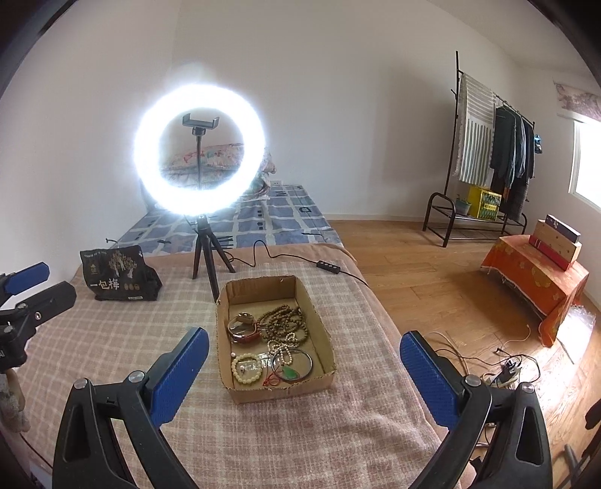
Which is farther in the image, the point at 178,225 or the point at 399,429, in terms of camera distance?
the point at 178,225

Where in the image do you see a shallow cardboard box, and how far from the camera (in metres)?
(323,335), 0.380 metres

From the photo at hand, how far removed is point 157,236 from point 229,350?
0.731m

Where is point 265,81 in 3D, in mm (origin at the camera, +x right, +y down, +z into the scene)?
(-267, -1306, 1289)

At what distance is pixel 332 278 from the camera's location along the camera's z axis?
0.624m

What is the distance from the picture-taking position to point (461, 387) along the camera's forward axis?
5.9 cm

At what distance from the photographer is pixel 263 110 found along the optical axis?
55.74 inches

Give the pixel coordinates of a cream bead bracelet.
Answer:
(246, 369)

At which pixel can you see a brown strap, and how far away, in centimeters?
[242, 329], 44.2 centimeters

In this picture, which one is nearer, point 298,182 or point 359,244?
point 359,244

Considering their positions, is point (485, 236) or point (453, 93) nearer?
point (453, 93)

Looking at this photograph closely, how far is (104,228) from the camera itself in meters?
0.735

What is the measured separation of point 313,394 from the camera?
330 mm

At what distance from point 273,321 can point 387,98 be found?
1.919m

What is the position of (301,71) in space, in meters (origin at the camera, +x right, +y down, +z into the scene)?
(-0.003, -1.401, 1.283)

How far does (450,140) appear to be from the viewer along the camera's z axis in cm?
167.3

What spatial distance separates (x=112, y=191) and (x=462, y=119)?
91.86 inches

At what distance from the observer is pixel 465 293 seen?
1099 millimetres

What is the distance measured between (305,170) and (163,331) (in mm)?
1598

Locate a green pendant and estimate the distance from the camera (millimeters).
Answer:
(290, 373), 356 millimeters

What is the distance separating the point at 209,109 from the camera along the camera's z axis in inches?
13.45
